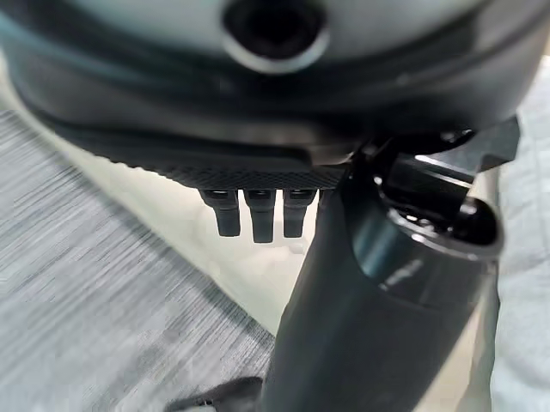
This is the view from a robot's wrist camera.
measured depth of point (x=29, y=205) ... 22.4 inches
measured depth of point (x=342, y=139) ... 2.4 inches
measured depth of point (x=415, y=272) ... 2.4 inches
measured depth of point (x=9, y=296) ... 19.9 inches
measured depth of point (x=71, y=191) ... 23.4 inches
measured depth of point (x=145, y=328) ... 21.3 inches
